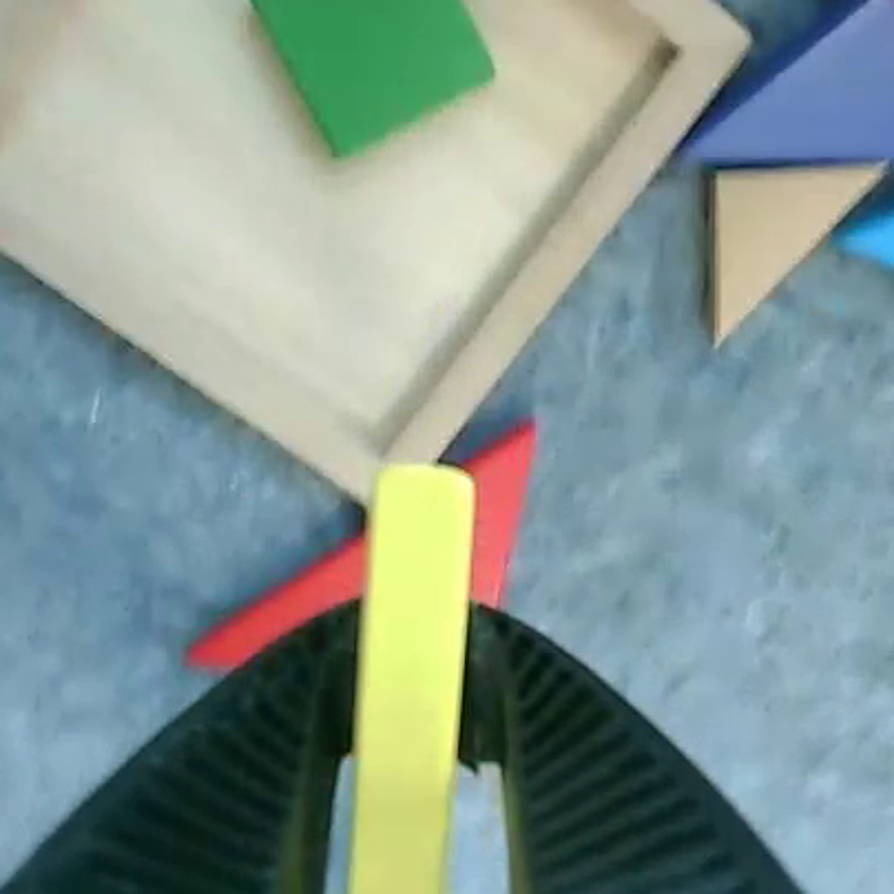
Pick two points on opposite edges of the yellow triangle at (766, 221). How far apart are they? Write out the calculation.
Real size ≈ 2.5 cm
Opposite edges: (716, 173), (804, 257)
Size in the image = √((804 − 716)² + (257 − 173)²) = 122 px
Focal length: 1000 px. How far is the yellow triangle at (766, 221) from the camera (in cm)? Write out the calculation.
Depth = focal length × real size ÷ size in the image = 1000 × 2.5 ÷ 122 = 20.5 cm
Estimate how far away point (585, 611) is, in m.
0.23
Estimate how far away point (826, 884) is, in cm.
25.3
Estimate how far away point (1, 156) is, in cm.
20.0
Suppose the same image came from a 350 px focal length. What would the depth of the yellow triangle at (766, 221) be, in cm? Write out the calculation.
Depth = focal length × real size ÷ size in the image = 350 × 2.5 ÷ 122 = 7.2 cm
